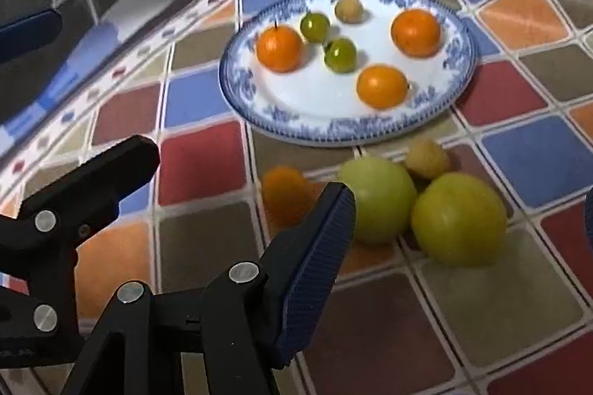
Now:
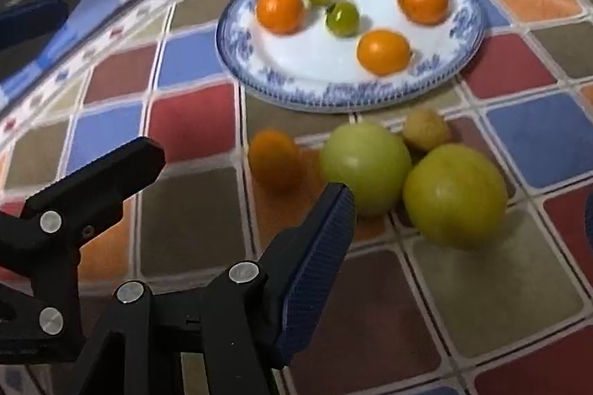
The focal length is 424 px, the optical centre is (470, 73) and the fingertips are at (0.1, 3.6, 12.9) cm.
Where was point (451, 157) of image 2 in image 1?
[452, 184]
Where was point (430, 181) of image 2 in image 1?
[435, 207]
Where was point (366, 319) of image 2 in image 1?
[382, 337]
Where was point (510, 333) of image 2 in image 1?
[517, 342]
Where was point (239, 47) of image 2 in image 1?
[242, 86]
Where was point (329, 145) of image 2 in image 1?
[338, 176]
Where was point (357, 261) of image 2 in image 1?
[370, 285]
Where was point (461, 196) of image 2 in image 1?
[463, 219]
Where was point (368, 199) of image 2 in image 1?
[376, 225]
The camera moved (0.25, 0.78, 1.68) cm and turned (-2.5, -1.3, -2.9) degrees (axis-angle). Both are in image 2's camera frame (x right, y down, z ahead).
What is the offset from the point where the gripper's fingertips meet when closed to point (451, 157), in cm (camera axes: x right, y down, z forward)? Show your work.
Same point in image 1: (452, 184)
Lens distortion: small
With the camera's turn undone = (452, 184) rotated by (2.5, 1.3, 2.9) degrees = (457, 164)
Disparity in y = 164 - 157 = 7 px, too small to triangulate
Depth: about 19.5 cm
Right of the camera = (x - centre x) * depth / focal length = (451 - 470) * 19.5 / 424 = -0.9 cm
Down from the camera = (y - centre y) * depth / focal length = (157 - 73) * 19.5 / 424 = 3.9 cm
From the fingertips = (right, down, depth) - fingertips = (-0.9, 3.9, 19.5) - (0.1, 3.6, 12.9) = (-1.0, 0.3, 6.6) cm
Is that point where the fingertips would close? no
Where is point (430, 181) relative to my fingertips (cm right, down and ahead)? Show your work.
Same point in image 1: (435, 207)
Lens distortion: small
With the camera's turn undone = (435, 207) rotated by (2.5, 1.3, 2.9) degrees = (439, 185)
Disparity in x = 439 - 430 = 9 px, too small to triangulate
Depth: about 18.8 cm
Right of the camera = (x - centre x) * depth / focal length = (430 - 470) * 18.8 / 424 = -1.8 cm
Down from the camera = (y - centre y) * depth / focal length = (181 - 73) * 18.8 / 424 = 4.8 cm
From the fingertips = (right, down, depth) - fingertips = (-1.8, 4.8, 18.8) - (0.1, 3.6, 12.9) = (-1.9, 1.2, 5.9) cm
Is that point where the fingertips would close? no
